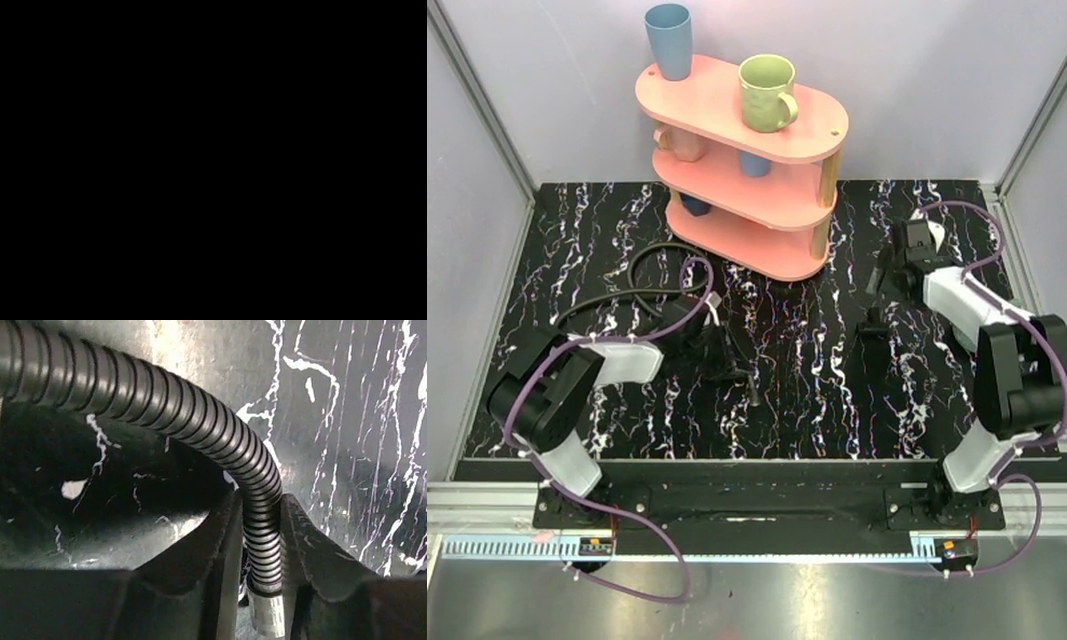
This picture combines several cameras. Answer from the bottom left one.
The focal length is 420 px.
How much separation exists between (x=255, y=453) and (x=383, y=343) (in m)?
0.090

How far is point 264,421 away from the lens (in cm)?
14.7

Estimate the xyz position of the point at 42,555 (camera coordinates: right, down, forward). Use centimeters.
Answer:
(-4.4, 1.9, 11.7)

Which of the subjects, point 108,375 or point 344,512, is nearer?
point 108,375

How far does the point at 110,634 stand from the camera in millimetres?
41

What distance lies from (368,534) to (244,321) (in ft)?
0.550

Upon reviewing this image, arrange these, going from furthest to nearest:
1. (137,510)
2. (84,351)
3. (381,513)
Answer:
(381,513)
(137,510)
(84,351)

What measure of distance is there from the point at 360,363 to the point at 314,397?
29mm

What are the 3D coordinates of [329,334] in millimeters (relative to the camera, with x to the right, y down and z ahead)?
(42, -54, 147)

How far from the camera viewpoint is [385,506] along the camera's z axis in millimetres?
243

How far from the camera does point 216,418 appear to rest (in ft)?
0.378

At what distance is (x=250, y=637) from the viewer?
20.6 cm

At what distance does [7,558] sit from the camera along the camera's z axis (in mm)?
111

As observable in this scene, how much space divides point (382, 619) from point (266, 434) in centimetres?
11.2

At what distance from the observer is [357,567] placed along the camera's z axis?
0.086m

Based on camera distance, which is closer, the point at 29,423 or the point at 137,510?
the point at 29,423

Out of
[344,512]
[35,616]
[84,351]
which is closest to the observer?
[35,616]

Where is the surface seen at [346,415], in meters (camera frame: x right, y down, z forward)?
(0.058, -0.028, 0.177)

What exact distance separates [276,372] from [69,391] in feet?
0.240

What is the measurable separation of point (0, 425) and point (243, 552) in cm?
9.2

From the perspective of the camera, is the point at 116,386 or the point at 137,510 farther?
the point at 137,510

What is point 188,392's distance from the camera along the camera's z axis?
0.359 ft

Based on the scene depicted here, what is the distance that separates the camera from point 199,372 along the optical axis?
12.1 centimetres
